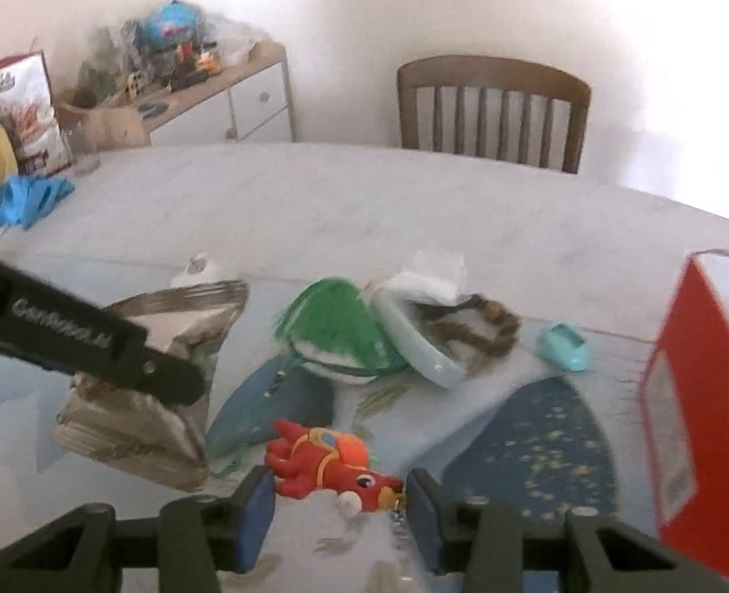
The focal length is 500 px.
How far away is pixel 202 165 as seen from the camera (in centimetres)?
64.1

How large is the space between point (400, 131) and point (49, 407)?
102.9 centimetres

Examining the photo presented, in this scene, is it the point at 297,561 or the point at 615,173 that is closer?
the point at 297,561

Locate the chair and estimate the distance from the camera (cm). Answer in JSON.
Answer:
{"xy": [493, 75], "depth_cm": 104.4}

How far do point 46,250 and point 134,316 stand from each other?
40.2cm

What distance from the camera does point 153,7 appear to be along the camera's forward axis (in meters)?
1.127

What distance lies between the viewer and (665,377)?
0.249 meters

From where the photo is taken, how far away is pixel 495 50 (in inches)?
42.27

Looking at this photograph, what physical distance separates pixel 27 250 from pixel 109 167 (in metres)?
0.235

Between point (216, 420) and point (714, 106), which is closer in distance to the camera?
point (216, 420)

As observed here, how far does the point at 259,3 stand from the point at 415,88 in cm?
49.2

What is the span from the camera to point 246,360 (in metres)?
0.335

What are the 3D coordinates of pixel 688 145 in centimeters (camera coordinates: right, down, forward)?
(82.6, -41.5, 103.7)

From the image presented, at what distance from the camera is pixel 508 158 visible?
3.848 ft

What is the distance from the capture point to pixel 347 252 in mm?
437

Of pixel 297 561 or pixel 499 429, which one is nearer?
pixel 297 561

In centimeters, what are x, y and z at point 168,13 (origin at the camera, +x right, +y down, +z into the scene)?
(-49.6, -76.4, 108.4)

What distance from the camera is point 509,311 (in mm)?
347
